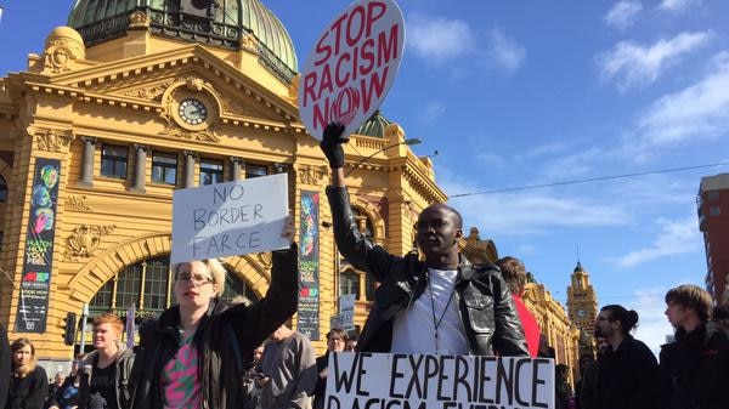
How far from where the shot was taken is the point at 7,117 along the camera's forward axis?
28.0 meters

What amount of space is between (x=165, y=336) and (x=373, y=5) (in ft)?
7.21

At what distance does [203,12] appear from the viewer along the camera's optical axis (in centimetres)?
3678

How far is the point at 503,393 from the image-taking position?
2844 mm

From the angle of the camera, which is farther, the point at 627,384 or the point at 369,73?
the point at 627,384

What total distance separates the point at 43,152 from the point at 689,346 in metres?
26.2

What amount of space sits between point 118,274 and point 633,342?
25.2 metres

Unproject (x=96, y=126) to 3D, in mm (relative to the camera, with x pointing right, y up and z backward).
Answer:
(-11011, 3196, -27797)

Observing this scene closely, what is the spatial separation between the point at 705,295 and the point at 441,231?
113 inches

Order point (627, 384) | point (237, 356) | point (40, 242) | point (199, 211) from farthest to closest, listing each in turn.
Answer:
point (40, 242) > point (627, 384) > point (199, 211) > point (237, 356)

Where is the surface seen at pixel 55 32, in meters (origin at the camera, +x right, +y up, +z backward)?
(-13.23, 7.38, -28.94)

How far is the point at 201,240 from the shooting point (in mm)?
3807

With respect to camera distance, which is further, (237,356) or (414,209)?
(414,209)

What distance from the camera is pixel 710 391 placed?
437 cm

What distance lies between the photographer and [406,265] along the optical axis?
3459mm

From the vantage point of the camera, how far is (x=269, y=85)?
123ft

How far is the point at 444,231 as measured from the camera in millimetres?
3389

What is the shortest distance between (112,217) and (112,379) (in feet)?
77.4

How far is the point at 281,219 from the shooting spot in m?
3.52

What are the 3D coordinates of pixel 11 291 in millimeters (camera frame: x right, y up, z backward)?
(-12924, -3203, -24766)

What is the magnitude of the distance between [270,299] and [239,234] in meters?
0.59

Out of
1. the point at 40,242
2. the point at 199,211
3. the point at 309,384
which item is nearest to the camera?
the point at 199,211
